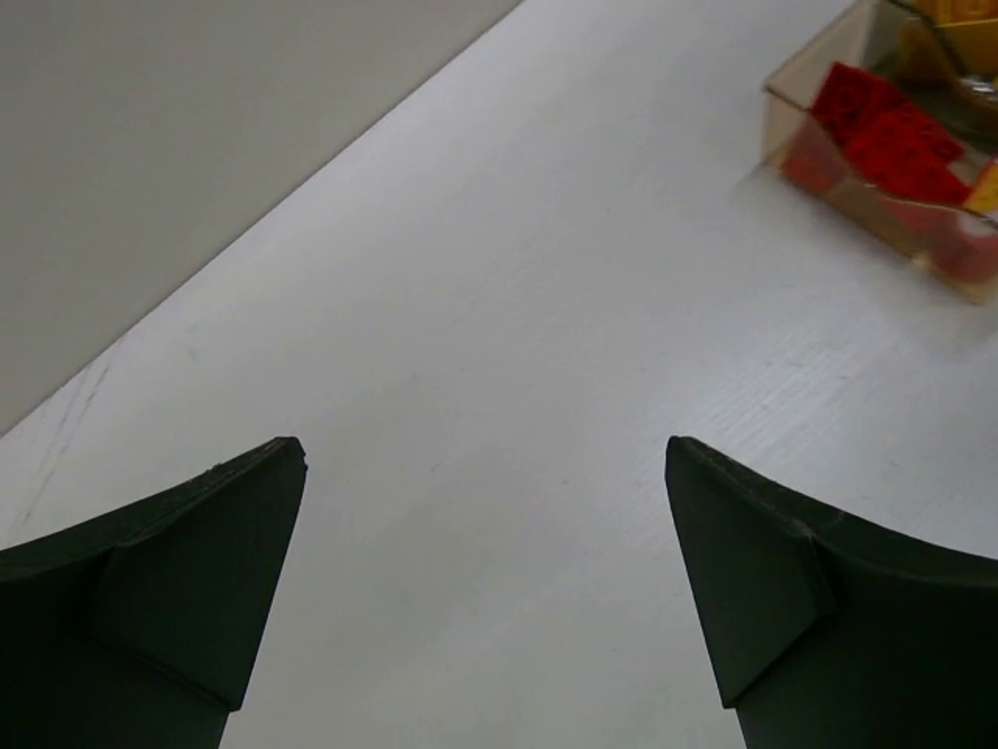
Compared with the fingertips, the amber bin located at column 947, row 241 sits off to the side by 0.23 m right.
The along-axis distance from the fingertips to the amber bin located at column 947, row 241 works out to 0.17 m.
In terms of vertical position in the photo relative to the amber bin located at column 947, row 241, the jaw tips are further down.
